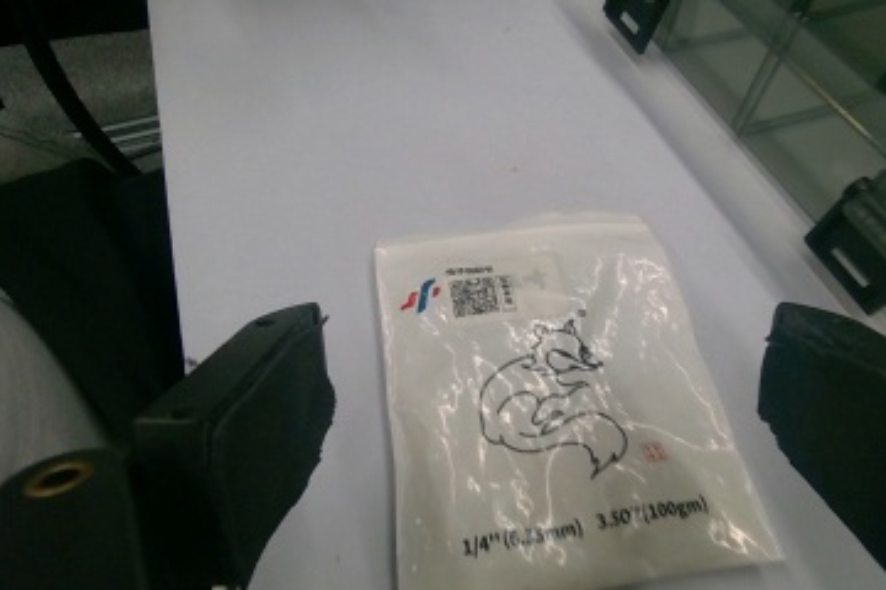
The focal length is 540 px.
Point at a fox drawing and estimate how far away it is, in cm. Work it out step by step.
Location: (542, 414)
Endpoints: (483, 429), (593, 392)
Size in the image = sqrt((593 - 483)^2 + (429 - 392)^2) = 116 px
Real size: about 2.8 cm
Distance from the camera = focal length * real size / size in the image = 540 * 2.8 / 116 = 13.0 cm
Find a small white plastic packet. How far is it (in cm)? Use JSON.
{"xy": [574, 483], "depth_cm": 11.8}
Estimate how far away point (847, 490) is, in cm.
7.3
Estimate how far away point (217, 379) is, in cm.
6.8
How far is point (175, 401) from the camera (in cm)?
6.3
